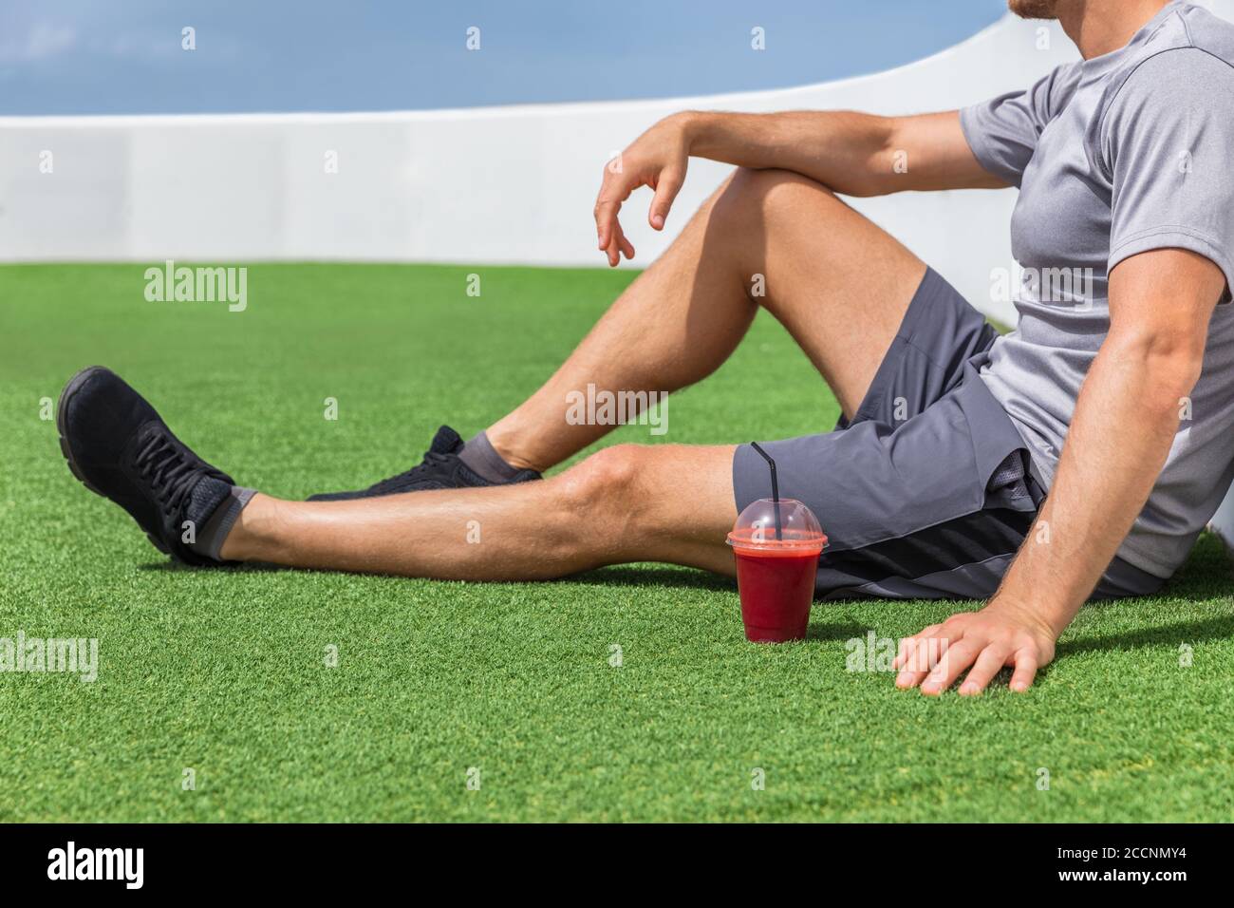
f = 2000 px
<question>Tell me the distance from the viewpoint to the black drinking straw. Report lengths in m. Digits only.</question>
<answer>2.1</answer>
<question>Need the black sneaker at [430, 473]'s length. Report lengths in m. Digits only.</question>
<answer>0.3</answer>
<question>Which is physically bigger? the clear plastic cup or the domed plastic lid</question>
<answer>clear plastic cup</answer>
<question>Length of the straight line joining the black drinking straw at [773, 489] and the black sneaker at [430, 473], in m? Digits only.</question>
<answer>0.5</answer>
